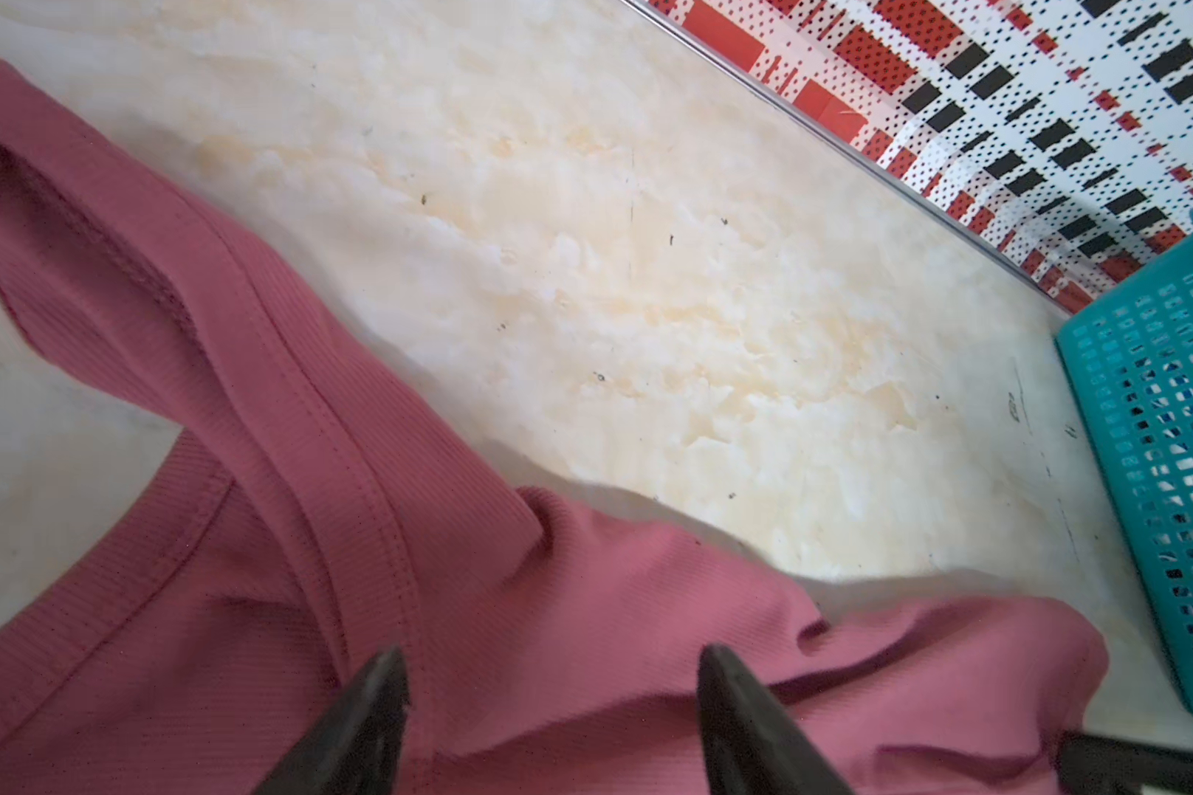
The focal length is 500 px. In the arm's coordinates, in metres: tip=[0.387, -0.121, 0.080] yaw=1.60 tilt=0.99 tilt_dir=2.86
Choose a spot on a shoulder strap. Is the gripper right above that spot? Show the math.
Shoulder strap: at (262, 339)
Spot straight below the gripper: (461, 667)
Error right in the image ~ -0.068 m
Error up in the image ~ 0.079 m
Image right, in the arm's axes = (cos(yaw), sin(yaw)) = (cos(1.60), sin(1.60)) = (-0.029, 1.000)
Image up, in the arm's axes = (-sin(yaw), cos(yaw)) = (-1.000, -0.029)
Move = error right * image right + error up * image up = -0.068 * (-0.029, 1.000) + 0.079 * (-1.000, -0.029) = (-0.077, -0.070) m
New position = tip + move = (0.387, -0.121) + (-0.077, -0.070) = (0.310, -0.191) m
Length of the move = sqrt((-0.077)**2 + (-0.070)**2) = 0.104 m
Lined up (within 0.02 m)? 0.104 >= 0.02, so no
